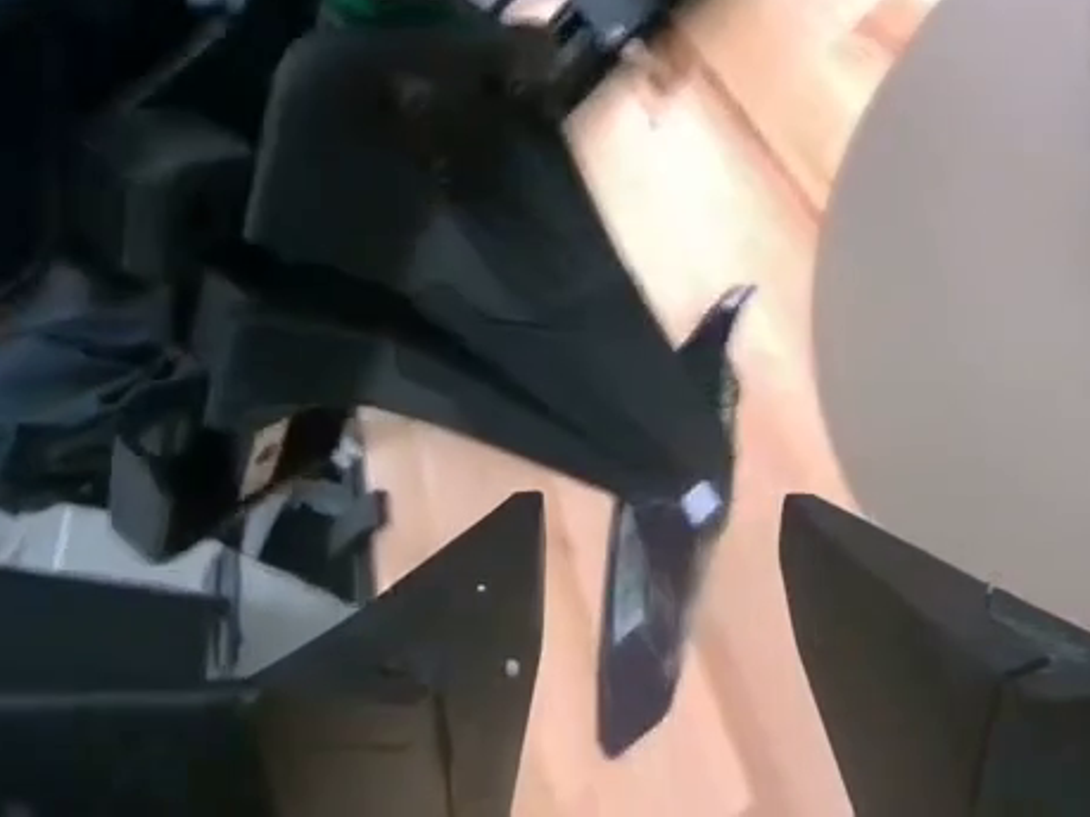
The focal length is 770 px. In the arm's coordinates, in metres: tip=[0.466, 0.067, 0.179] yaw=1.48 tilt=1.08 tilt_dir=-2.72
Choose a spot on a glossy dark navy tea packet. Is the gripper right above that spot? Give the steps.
Glossy dark navy tea packet: pixel (666, 528)
Where the gripper would land: (701, 537)
Gap right in the image ≈ -0.006 m
Gap up in the image ≈ 0.002 m
Image right, in the arm's axes = (cos(yaw), sin(yaw)) = (cos(1.48), sin(1.48)) = (0.091, 0.996)
Image up, in the arm's axes = (-sin(yaw), cos(yaw)) = (-0.996, 0.091)
Move = gap right × image right + gap up × image up = -0.006 × (0.091, 0.996) + 0.002 × (-0.996, 0.091) = (-0.003, -0.006) m
New position = tip + move = (0.466, 0.067) + (-0.003, -0.006) = (0.463, 0.061) m
Length of the move = √((-0.003)² + (-0.006)²) = 0.007 m
Lined up (within 0.02 m)? 0.007 < 0.02, so yes
